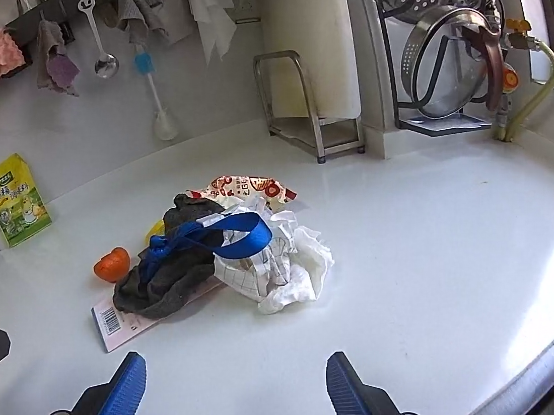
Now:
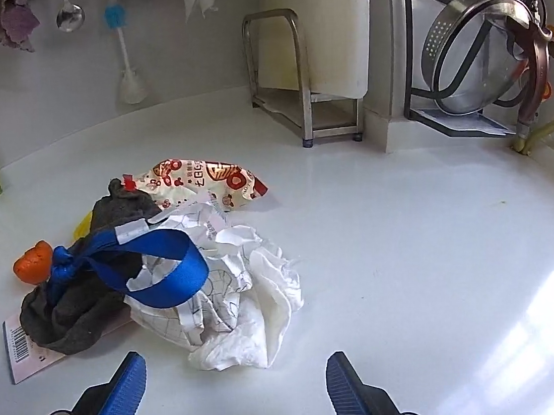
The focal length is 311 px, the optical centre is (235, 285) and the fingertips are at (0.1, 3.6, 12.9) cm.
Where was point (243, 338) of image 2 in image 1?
[296, 283]
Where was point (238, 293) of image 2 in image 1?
[289, 255]
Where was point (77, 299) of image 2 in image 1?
[169, 273]
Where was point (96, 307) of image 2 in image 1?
[186, 277]
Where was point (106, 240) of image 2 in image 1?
[192, 226]
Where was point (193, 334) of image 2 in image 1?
[261, 285]
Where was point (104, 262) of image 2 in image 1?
[195, 240]
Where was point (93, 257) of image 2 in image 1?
[187, 236]
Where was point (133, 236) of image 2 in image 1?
[214, 221]
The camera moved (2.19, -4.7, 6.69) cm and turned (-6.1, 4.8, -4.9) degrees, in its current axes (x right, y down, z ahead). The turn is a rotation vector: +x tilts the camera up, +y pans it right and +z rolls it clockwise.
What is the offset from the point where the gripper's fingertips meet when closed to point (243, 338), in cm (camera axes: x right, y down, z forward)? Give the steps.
Match in image 1: (296, 283)
Lens distortion: small
With the camera's turn undone = (296, 283) rotated by (6.1, -4.8, 4.9) degrees = (271, 254)
Disparity in y = 254 − 338 = -84 px
Pixels from centre = 254 − 285 = -31 px
Depth = (focal length × move down − pixels from centre × move ahead) ÷ disparity = (311 × (-4.7) − (-31) × 6.69) ÷ (-84) = (-1461.7 − (-207.39)) ÷ (-84) = -1254.31 ÷ (-84) = 14.9 cm
Right of the camera = (x − centre x) × depth ÷ focal length = (243 − 235) × 14.9 ÷ 311 = 0.4 cm
Down from the camera = (y − centre y) × depth ÷ focal length = (338 − 285) × 14.9 ÷ 311 = 2.5 cm
Offset = (right, down, depth) − fingertips = (0.4, 2.5, 14.9) − (0.1, 3.6, 12.9) = (0.3, -1.1, 2.0) cm
Between the fingers? no
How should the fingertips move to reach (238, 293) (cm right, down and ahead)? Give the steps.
Match in image 1: (289, 255)
Lens distortion: small
With the camera's turn undone = (289, 255) rotated by (6.1, -4.8, 4.9) degrees = (267, 225)
Disparity in y = 225 − 293 = -68 px
Pixels from centre = 225 − 285 = -60 px
Depth = (focal length × move down − pixels from centre × move ahead) ÷ disparity = (311 × (-4.7) − (-60) × 6.69) ÷ (-68) = (-1461.7 − (-401.4)) ÷ (-68) = -1060.3 ÷ (-68) = 15.6 cm
Right of the camera = (x − centre x) × depth ÷ focal length = (238 − 235) × 15.6 ÷ 311 = 0.2 cm
Down from the camera = (y − centre y) × depth ÷ focal length = (293 − 285) × 15.6 ÷ 311 = 0.4 cm
Offset = (right, down, depth) − fingertips = (0.2, 0.4, 15.6) − (0.1, 3.6, 12.9) = (0.1, -3.2, 2.7) cm
Between the fingers? no
